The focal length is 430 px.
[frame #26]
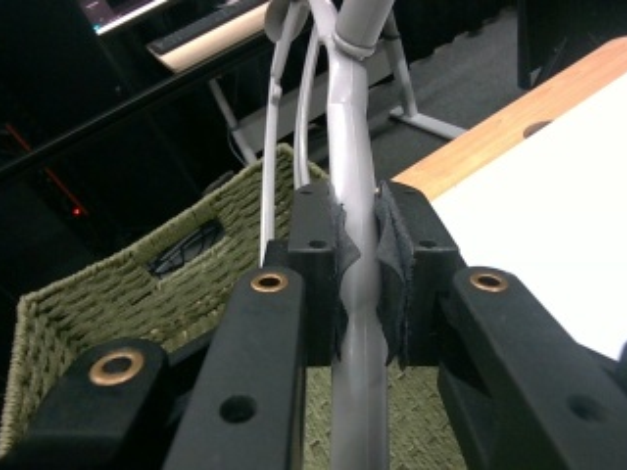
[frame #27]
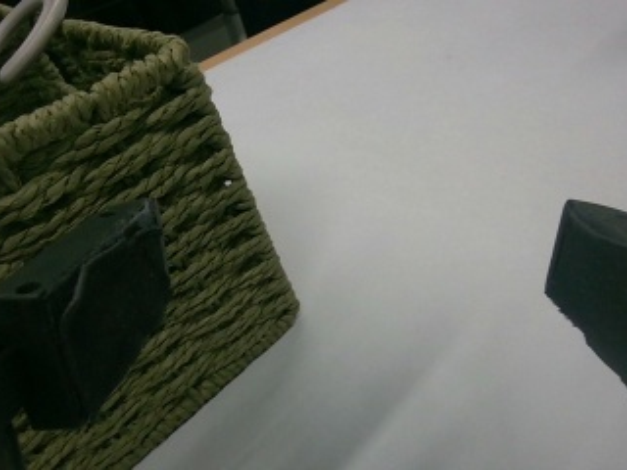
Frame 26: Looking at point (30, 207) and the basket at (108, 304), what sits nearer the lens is the basket at (108, 304).
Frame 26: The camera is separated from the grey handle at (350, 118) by 13 centimetres.
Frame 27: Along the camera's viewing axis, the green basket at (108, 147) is 11 centimetres out.
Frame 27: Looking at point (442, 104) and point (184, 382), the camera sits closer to point (184, 382).
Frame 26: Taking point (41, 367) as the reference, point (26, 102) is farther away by 94 centimetres.
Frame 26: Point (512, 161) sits 45 centimetres from the camera.
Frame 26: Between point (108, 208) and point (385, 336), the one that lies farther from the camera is point (108, 208).
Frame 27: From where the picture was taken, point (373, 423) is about 15 centimetres away.
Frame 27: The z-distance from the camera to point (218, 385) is 17 centimetres.
